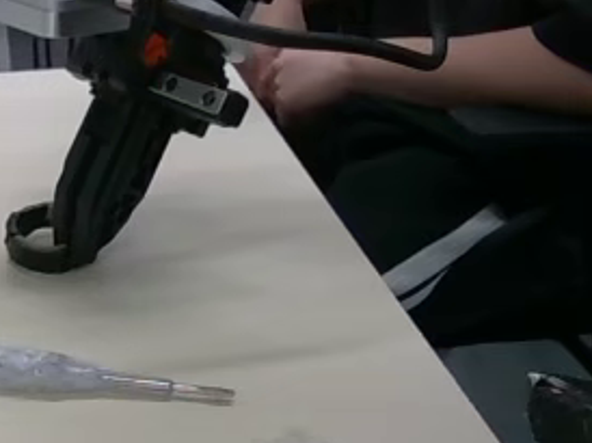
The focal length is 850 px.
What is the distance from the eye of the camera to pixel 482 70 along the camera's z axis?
0.850 m

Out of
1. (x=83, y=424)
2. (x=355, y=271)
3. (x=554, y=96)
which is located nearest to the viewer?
(x=83, y=424)

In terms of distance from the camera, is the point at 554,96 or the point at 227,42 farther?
the point at 554,96

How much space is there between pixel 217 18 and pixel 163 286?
123 millimetres

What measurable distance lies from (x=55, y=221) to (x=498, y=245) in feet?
1.929

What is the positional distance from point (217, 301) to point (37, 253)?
0.284ft

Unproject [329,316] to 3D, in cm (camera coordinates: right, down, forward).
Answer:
(1.3, 4.2, 37.8)

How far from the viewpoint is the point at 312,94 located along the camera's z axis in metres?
0.860

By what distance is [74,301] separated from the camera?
37.5cm

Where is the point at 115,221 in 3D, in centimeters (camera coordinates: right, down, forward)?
(-8.4, 0.0, 38.8)

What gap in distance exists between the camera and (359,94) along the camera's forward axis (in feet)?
2.832

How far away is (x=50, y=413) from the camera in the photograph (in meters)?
0.304

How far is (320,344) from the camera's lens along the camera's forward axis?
0.358m

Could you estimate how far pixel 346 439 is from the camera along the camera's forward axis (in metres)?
0.308

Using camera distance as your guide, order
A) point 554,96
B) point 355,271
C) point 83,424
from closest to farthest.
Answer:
1. point 83,424
2. point 355,271
3. point 554,96

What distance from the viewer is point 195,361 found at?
1.123 feet

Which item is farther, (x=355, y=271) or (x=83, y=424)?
(x=355, y=271)

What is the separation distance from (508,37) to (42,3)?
611 millimetres

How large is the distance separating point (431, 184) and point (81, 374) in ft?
2.113

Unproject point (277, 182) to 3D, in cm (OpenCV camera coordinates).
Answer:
(-1.2, -2.1, 49.3)

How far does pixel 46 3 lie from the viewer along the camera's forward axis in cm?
32.3

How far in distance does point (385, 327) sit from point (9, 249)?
0.583 feet
